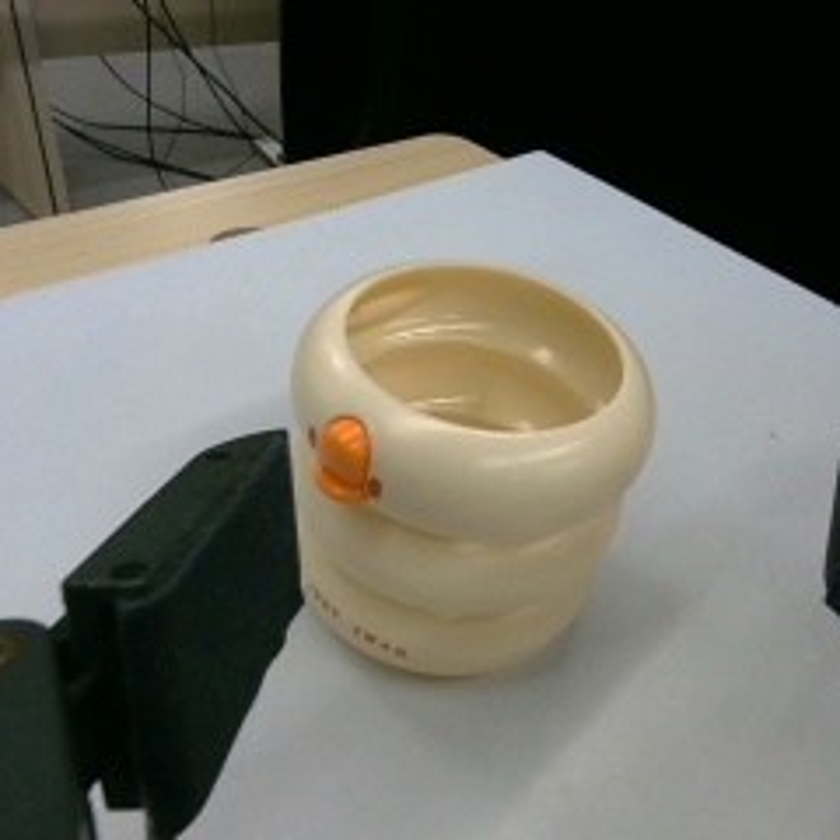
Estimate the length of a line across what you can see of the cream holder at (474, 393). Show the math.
Physical span ≈ 12.5 cm
Edges: (472, 264), (472, 670)
Span in pixels = 670 - 264 = 406 px
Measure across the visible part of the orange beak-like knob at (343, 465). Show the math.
Physical span ≈ 2.1 cm
Edges: (343, 418), (343, 502)
Span in pixels = 502 - 418 = 84 px
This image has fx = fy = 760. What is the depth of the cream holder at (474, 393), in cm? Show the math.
Distance from the camera = focal length * physical span / span in pixels = 760 * 12.5 / 406 = 23.4 cm
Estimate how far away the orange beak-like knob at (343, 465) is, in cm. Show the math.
Distance from the camera = focal length * physical span / span in pixels = 760 * 2.1 / 84 = 19.0 cm
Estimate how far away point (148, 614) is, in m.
0.06
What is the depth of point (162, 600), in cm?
6.5
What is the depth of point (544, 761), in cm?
22.5
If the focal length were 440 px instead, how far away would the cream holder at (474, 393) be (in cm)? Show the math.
Distance from the camera = focal length * physical span / span in pixels = 440 * 12.5 / 406 = 13.5 cm
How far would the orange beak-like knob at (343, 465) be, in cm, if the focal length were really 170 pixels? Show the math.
Distance from the camera = focal length * physical span / span in pixels = 170 * 2.1 / 84 = 4.2 cm
